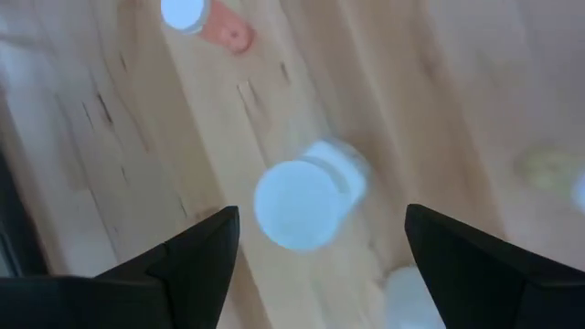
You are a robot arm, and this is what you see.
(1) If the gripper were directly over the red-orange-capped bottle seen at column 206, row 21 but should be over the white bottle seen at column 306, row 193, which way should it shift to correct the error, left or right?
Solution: Right.
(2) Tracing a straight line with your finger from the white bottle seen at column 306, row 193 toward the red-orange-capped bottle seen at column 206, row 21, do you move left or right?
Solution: Left.
